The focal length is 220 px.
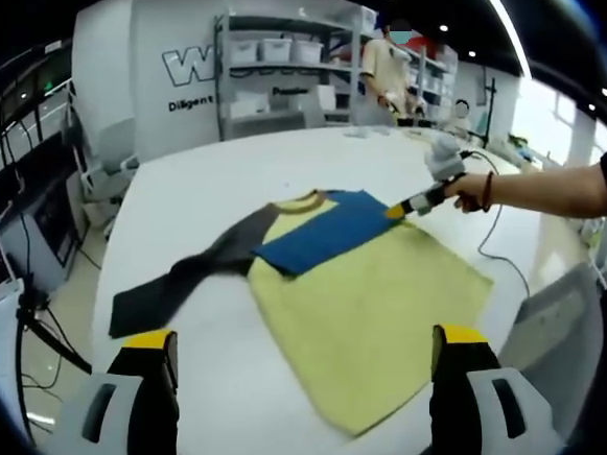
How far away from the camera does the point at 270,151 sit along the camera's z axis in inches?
31.65

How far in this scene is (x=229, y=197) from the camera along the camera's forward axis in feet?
1.695

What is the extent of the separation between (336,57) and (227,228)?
8.809 ft

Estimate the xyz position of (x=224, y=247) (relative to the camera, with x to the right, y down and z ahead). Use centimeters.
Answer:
(-13.0, 3.3, 34.6)

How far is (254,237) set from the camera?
0.389 m

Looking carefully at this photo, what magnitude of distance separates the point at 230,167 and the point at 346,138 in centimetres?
61.2

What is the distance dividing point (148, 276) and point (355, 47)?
280.3 centimetres

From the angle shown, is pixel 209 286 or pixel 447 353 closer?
pixel 447 353

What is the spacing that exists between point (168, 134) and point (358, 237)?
2523mm

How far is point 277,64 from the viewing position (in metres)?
1.685

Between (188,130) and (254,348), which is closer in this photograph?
(254,348)

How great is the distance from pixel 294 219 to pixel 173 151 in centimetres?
240.3

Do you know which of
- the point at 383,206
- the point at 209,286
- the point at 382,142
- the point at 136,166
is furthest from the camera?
the point at 136,166

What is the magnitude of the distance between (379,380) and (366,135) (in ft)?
3.606

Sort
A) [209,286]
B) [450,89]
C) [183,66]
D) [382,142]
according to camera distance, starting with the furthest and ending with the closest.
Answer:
[450,89], [183,66], [382,142], [209,286]

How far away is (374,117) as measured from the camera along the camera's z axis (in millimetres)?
1396

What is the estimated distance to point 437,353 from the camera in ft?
0.259

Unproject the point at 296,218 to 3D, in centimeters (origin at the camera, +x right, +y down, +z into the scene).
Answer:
(-1.4, -1.8, 44.1)

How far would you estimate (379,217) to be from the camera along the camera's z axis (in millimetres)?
450

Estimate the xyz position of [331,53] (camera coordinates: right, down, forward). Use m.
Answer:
(0.407, -2.461, 2.418)

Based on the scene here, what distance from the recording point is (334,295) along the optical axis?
29.6 centimetres

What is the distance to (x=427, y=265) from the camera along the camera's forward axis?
1.116 feet

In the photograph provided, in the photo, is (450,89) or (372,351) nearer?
(372,351)
